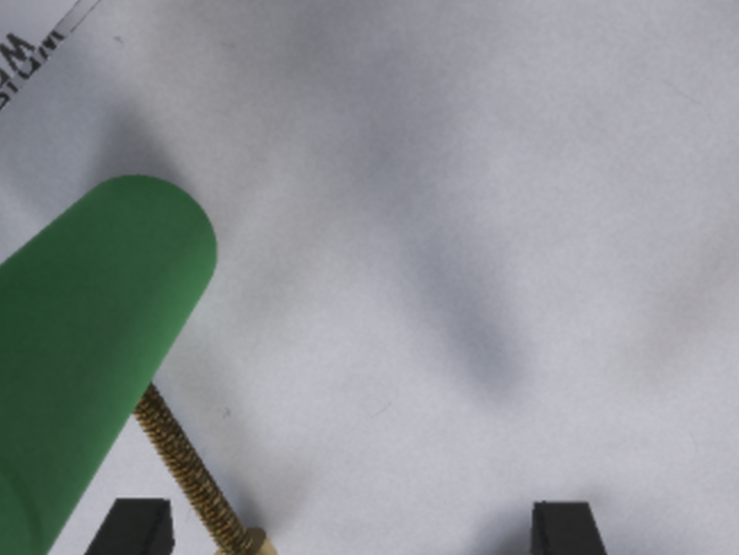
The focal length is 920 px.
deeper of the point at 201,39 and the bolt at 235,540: The bolt at 235,540
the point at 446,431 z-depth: 6.6 in
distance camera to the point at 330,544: 7.1 in
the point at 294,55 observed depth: 5.7 in
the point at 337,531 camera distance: 7.0 in
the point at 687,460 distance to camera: 6.6 in
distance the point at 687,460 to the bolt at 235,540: 3.3 in
